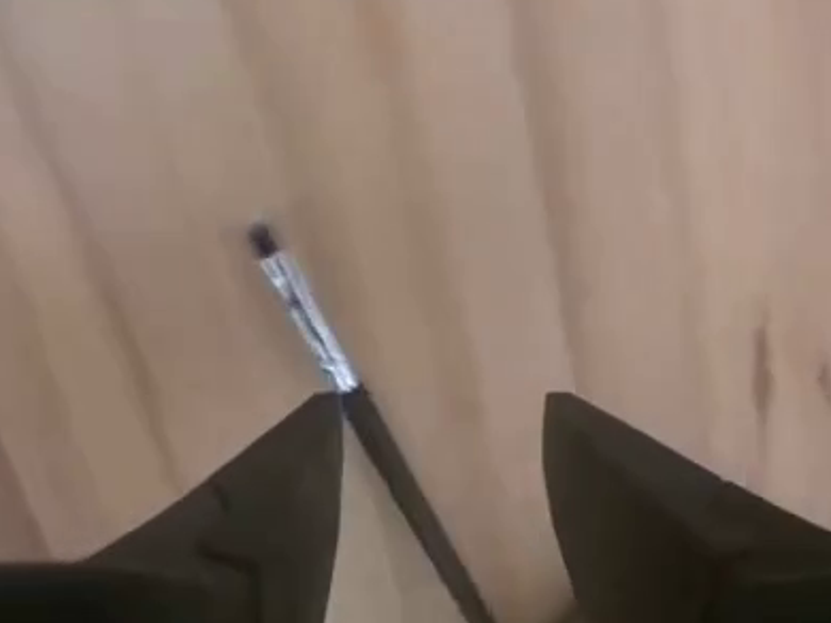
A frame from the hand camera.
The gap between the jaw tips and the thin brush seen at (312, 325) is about 4 cm.
